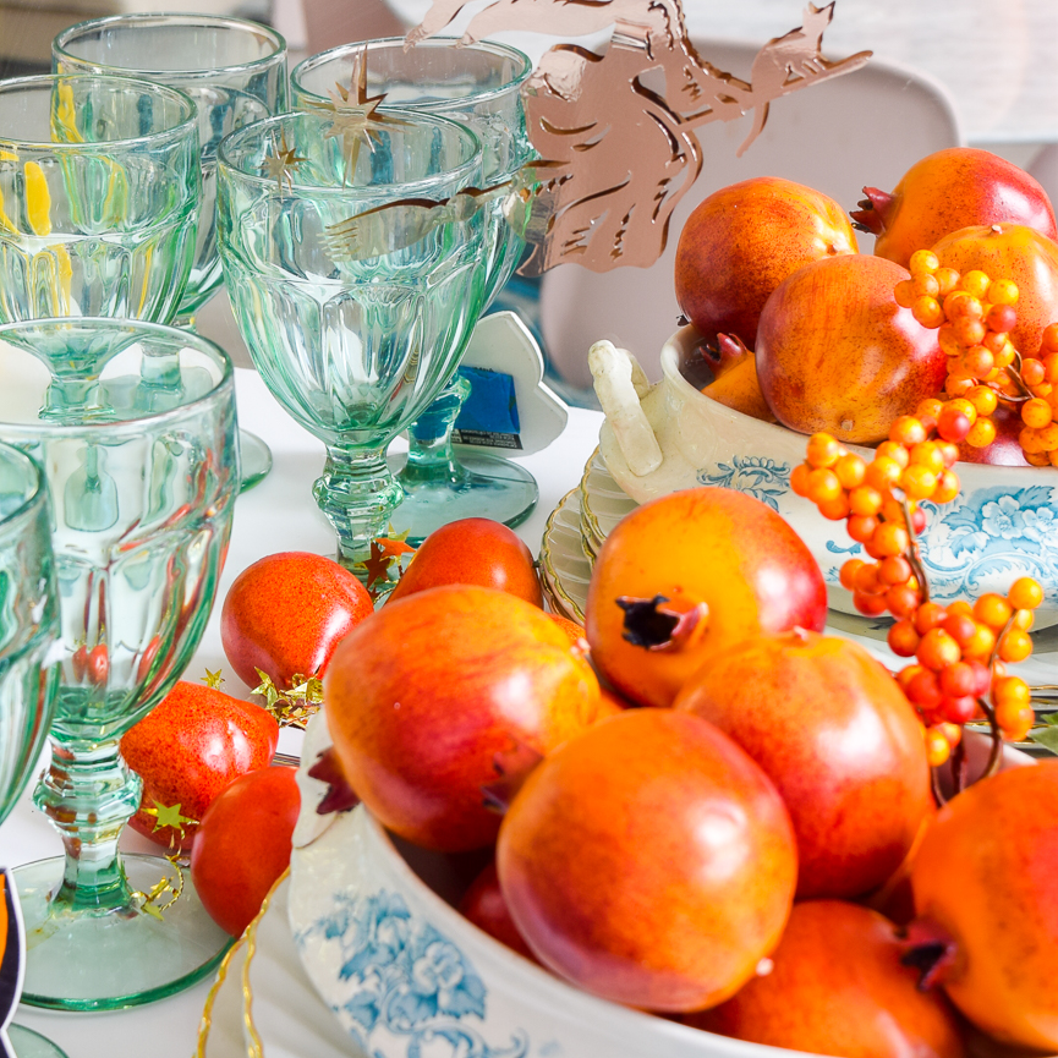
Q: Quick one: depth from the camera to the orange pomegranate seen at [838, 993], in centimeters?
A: 66.2 cm.
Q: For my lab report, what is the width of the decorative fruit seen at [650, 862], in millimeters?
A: 69 mm.
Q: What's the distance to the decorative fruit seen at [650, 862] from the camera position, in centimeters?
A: 63.9 cm.
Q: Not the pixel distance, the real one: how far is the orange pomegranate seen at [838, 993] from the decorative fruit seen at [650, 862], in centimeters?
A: 6.4 cm.
